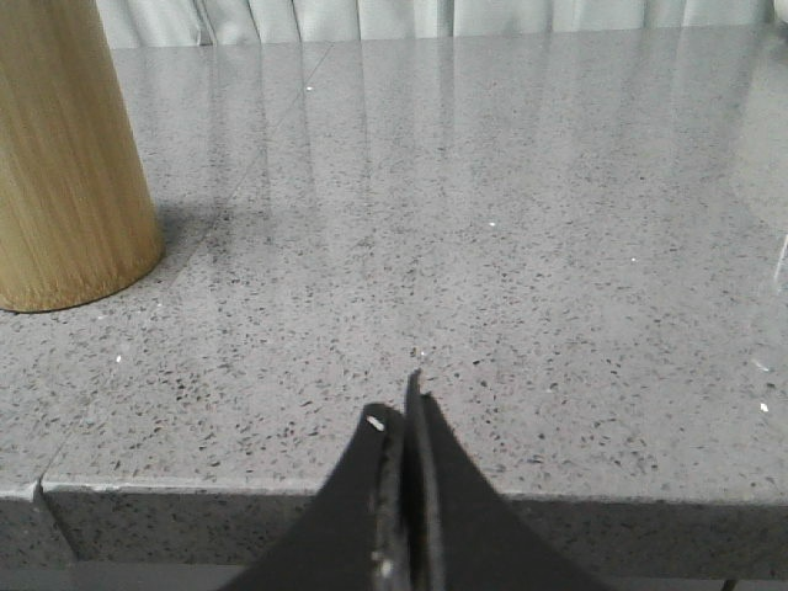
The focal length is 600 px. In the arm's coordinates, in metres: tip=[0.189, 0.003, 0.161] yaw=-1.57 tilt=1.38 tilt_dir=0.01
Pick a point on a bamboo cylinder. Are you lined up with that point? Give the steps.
Bamboo cylinder: pixel (63, 153)
Spot straight below the gripper: below the picture
Offset right in the picture ≈ -0.128 m
Offset up in the picture ≈ 0.143 m
Picture right, in the arm's axes = (cos(yaw), sin(yaw)) = (cos(-1.57), sin(-1.57)) = (0.001, -1.000)
Picture up, in the arm's axes = (-sin(yaw), cos(yaw)) = (1.000, 0.001)
Move = offset right × picture right + offset up × picture up = -0.128 × (0.001, -1.000) + 0.143 × (1.000, 0.001) = (0.143, 0.128) m
New position = tip + move = (0.189, 0.003) + (0.143, 0.128) = (0.332, 0.131) m
Length of the move = √(0.143² + 0.128²) = 0.192 m
Lined up (within 0.02 m)? 0.192 ≥ 0.02, so no
